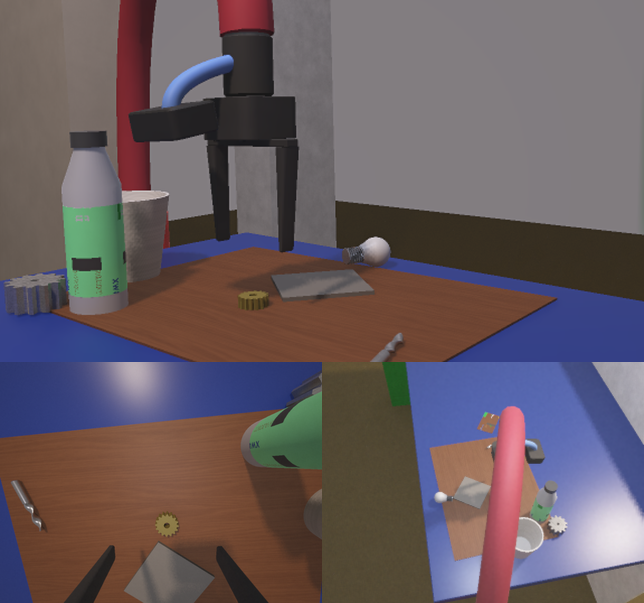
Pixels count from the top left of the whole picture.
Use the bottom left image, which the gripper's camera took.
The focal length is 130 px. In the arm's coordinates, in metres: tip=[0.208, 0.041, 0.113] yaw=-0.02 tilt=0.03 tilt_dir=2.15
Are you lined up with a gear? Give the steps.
Gear: at (166, 527)
Where the gripper would land: (165, 522)
Offset right in the image ≈ 0.001 m
Offset up in the image ≈ -0.002 m
Image right, in the arm's axes = (cos(yaw), sin(yaw)) = (cos(-0.02), sin(-0.02)) = (1.000, -0.020)
Image up, in the arm's axes = (-sin(yaw), cos(yaw)) = (0.020, 1.000)
Move = offset right × image right + offset up × image up = 0.001 × (1.000, -0.020) + (-0.002) × (0.020, 1.000) = (0.001, -0.002) m
New position = tip + move = (0.208, 0.041) + (0.001, -0.002) = (0.209, 0.039) m
Length of the move = √(0.001² + (-0.002)²) = 0.002 m
Lined up (within 0.02 m)? 0.002 < 0.02, so yes
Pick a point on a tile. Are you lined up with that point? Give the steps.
Tile: at (168, 578)
Where the gripper would land: (165, 522)
Offset right in the image ≈ 0.003 m
Offset up in the image ≈ -0.071 m
Image right, in the arm's axes = (cos(yaw), sin(yaw)) = (cos(-0.02), sin(-0.02)) = (1.000, -0.020)
Image up, in the arm's axes = (-sin(yaw), cos(yaw)) = (0.020, 1.000)
Move = offset right × image right + offset up × image up = 0.003 × (1.000, -0.020) + (-0.071) × (0.020, 1.000) = (0.002, -0.071) m
New position = tip + move = (0.208, 0.041) + (0.002, -0.071) = (0.210, -0.030) m
Length of the move = √(0.002² + (-0.071)²) = 0.071 m
Lined up (within 0.02 m)? 0.071 ≥ 0.02, so no
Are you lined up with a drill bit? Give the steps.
Drill bit: at (27, 503)
Where the gripper would land: (165, 522)
Offset right in the image ≈ -0.162 m
Offset up in the image ≈ 0.026 m
Image right, in the arm's axes = (cos(yaw), sin(yaw)) = (cos(-0.02), sin(-0.02)) = (1.000, -0.020)
Image up, in the arm's axes = (-sin(yaw), cos(yaw)) = (0.020, 1.000)
Move = offset right × image right + offset up × image up = -0.162 × (1.000, -0.020) + 0.026 × (0.020, 1.000) = (-0.161, 0.029) m
New position = tip + move = (0.208, 0.041) + (-0.161, 0.029) = (0.047, 0.070) m
Length of the move = √((-0.161)² + 0.029²) = 0.164 m
Lined up (within 0.02 m)? 0.164 ≥ 0.02, so no
